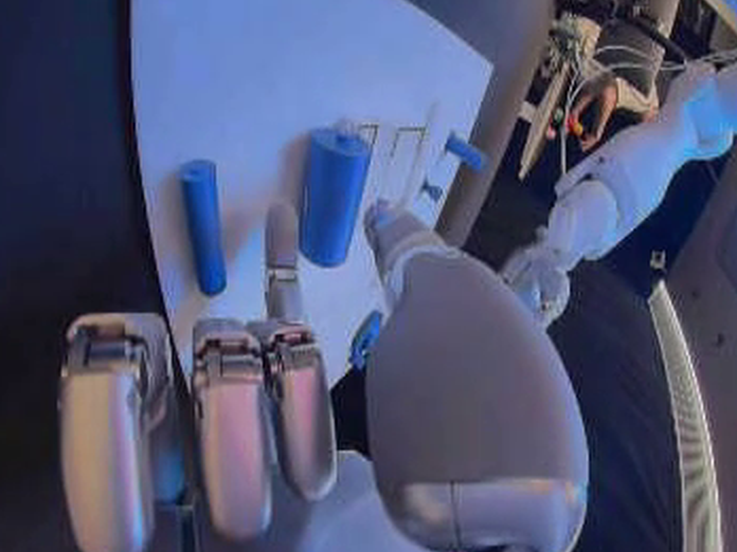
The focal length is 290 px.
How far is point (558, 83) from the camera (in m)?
1.07
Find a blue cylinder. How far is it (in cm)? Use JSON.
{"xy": [335, 193], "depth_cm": 14.5}
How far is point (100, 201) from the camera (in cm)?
8.2
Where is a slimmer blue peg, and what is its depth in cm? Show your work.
Pixel: (204, 225)
Edge pixels: (196, 161), (209, 295)
Apparent size = sqrt((209 - 196)^2 + (295 - 161)^2) = 135 px
True size ≈ 5.0 cm
Depth = focal length * true size / apparent size = 290 * 5.0 / 135 = 10.7 cm
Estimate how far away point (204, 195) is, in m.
0.10
